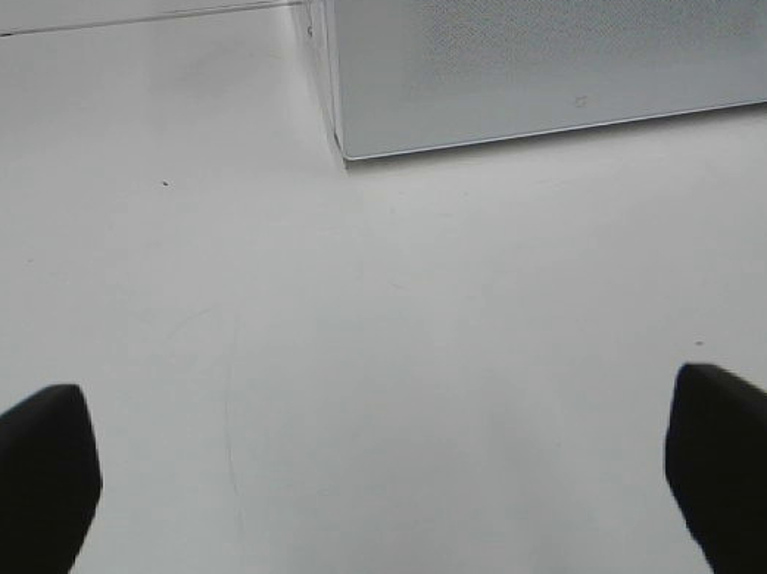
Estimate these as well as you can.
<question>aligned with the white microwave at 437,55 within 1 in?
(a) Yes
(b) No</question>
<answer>b</answer>
